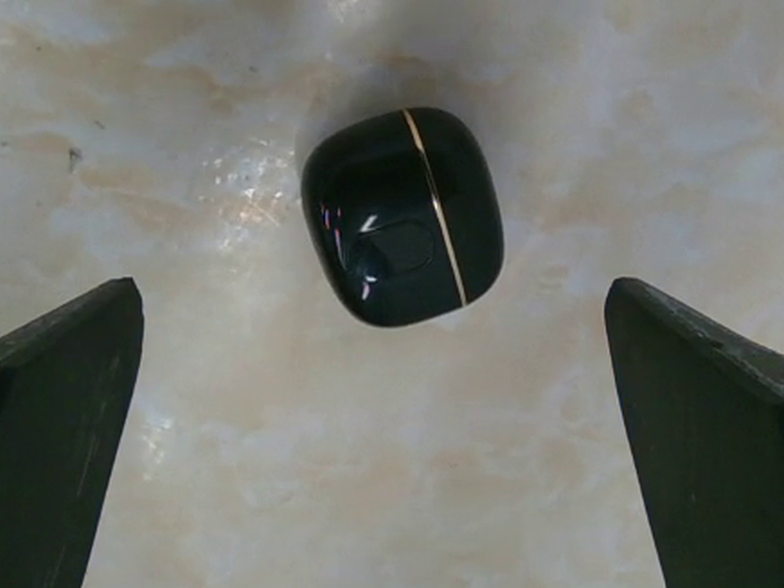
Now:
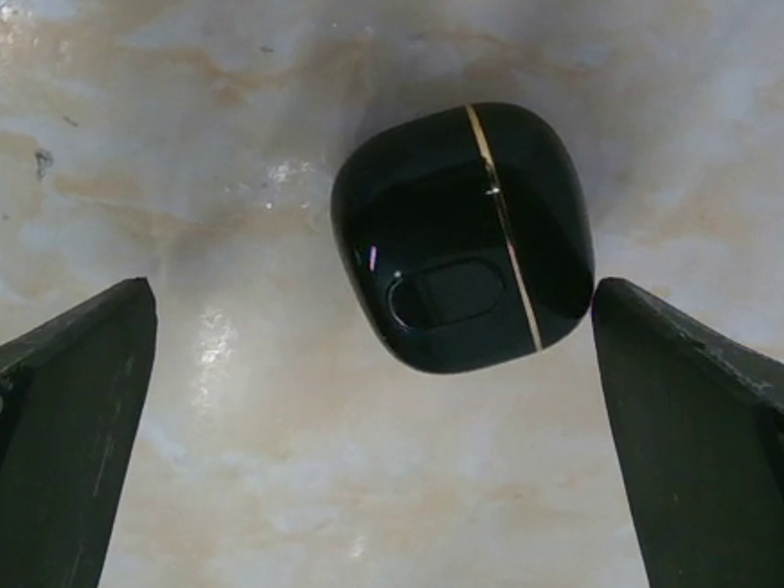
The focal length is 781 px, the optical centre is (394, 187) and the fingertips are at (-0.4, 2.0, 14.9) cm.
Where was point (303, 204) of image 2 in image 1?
[277, 193]
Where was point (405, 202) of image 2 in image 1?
[358, 177]
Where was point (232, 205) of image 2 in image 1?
[222, 195]
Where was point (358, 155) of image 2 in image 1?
[321, 149]
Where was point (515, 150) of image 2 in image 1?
[440, 138]
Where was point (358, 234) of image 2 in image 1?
[323, 204]
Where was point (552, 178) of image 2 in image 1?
[469, 163]
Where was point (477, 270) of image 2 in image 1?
[415, 230]
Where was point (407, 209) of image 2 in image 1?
[361, 181]
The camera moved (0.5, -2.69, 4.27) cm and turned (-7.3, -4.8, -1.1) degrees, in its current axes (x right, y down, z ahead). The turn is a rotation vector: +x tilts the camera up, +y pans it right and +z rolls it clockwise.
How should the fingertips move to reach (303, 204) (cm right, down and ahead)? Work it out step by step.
In image 1: (277, 193)
Lens distortion: small
Corrected for the turn = (277, 193) rotated by (7.3, 4.8, 1.1) degrees = (344, 92)
Disparity in y = 92 - 204 = -112 px
Pixels from centre = 92 - 187 = -95 px
Depth = (focal length * move down - pixels from centre * move ahead) / disparity = (781 * (-2.69) - (-95) * 4.27) / (-112) = (-2100.89 - (-405.65)) / (-112) = -1695.24 / (-112) = 15.1 cm
Right of the camera = (x - centre x) * depth / focal length = (303 - 394) * 15.1 / 781 = -1.8 cm
Down from the camera = (y - centre y) * depth / focal length = (204 - 187) * 15.1 / 781 = 0.3 cm
Offset = (right, down, depth) - fingertips = (-1.8, 0.3, 15.1) - (-0.4, 2.0, 14.9) = (-1.4, -1.7, 0.2) cm
Between the fingers? maybe
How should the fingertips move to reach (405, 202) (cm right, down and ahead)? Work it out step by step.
In image 1: (358, 177)
Lens distortion: small
Corrected for the turn = (358, 177) rotated by (7.3, 4.8, 1.1) degrees = (425, 77)
Disparity in y = 77 - 202 = -125 px
Pixels from centre = 77 - 187 = -110 px
Depth = (focal length * move down - pixels from centre * move ahead) / disparity = (781 * (-2.69) - (-110) * 4.27) / (-125) = (-2100.89 - (-469.7)) / (-125) = -1631.19 / (-125) = 13.0 cm
Right of the camera = (x - centre x) * depth / focal length = (405 - 394) * 13.0 / 781 = 0.2 cm
Down from the camera = (y - centre y) * depth / focal length = (202 - 187) * 13.0 / 781 = 0.2 cm
Offset = (right, down, depth) - fingertips = (0.2, 0.2, 13.0) - (-0.4, 2.0, 14.9) = (0.6, -1.8, -1.9) cm
Between the fingers? no
